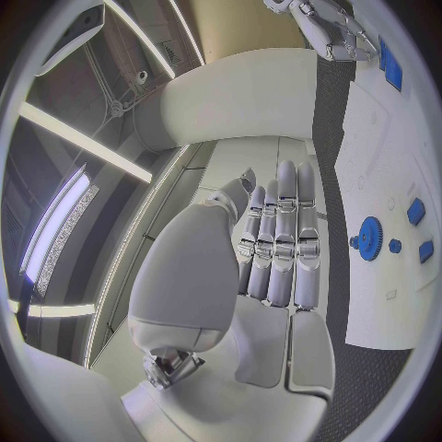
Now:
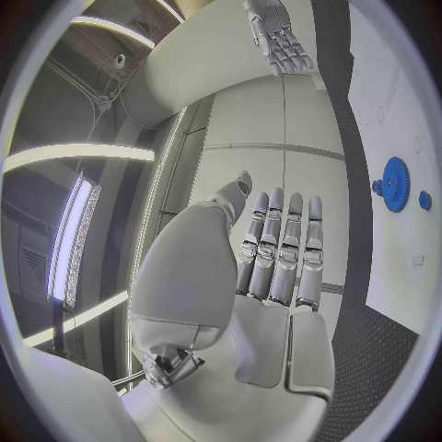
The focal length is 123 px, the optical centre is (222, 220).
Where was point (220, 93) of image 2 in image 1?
[223, 141]
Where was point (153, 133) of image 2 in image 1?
[154, 157]
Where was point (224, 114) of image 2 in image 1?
[222, 161]
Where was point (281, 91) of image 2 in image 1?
[276, 151]
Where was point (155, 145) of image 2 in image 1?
[153, 168]
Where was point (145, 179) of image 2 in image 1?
[137, 198]
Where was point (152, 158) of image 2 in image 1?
[148, 180]
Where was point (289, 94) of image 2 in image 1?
[283, 155]
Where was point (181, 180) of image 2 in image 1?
[171, 212]
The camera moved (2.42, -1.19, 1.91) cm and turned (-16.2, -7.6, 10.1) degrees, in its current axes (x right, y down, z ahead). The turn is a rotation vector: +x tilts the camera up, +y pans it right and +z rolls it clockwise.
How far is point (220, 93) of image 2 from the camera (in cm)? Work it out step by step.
In image 1: (223, 141)
Lens distortion: too large to triangulate
Estimated depth ≈ 121.5 cm
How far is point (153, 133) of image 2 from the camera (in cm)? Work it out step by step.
In image 1: (154, 157)
Lens distortion: too large to triangulate
Estimated depth ≈ 143.9 cm
